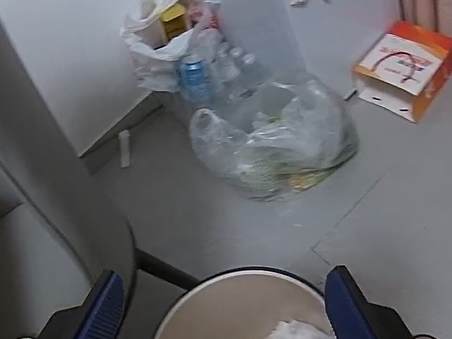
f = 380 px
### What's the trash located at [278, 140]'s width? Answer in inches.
14.1 in.

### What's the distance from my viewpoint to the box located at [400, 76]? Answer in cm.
88.5 cm.

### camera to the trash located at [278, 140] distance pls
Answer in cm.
82.9 cm.

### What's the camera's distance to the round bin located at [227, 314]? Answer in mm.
495 mm.

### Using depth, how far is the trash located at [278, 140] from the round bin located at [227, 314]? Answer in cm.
44.5 cm.

